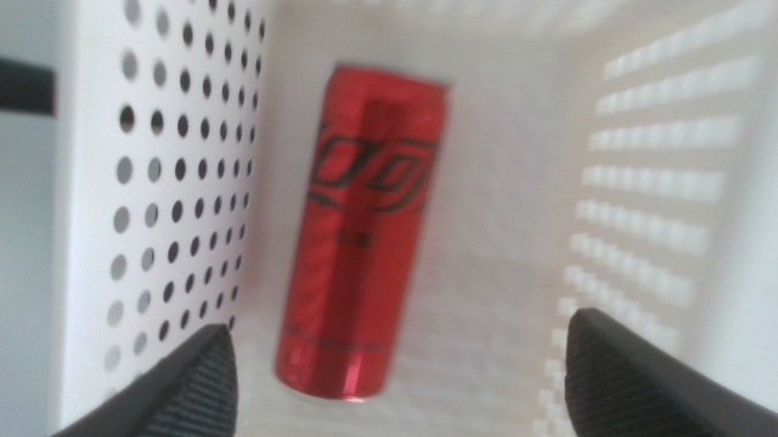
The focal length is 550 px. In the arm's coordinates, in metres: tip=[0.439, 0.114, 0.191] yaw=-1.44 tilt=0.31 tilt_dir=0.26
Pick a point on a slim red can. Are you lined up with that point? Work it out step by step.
Slim red can: pixel (364, 231)
Going straight down, the gripper lands at: (411, 263)
Error right in the picture ~ -0.018 m
Error up in the picture ~ 0.022 m
Picture right, in the arm's axes = (cos(yaw), sin(yaw)) = (cos(-1.44), sin(-1.44)) = (0.130, -0.991)
Picture up, in the arm's axes = (-sin(yaw), cos(yaw)) = (0.991, 0.130)
Move = error right * picture right + error up * picture up = -0.018 * (0.130, -0.991) + 0.022 * (0.991, 0.130) = (0.019, 0.021) m
Target = tip + move = (0.439, 0.114) + (0.019, 0.021) = (0.458, 0.135) m
Distance to move = sqrt(0.019**2 + 0.021**2) = 0.028 m
Lined up (within 0.02 m)? 0.028 >= 0.02, so no
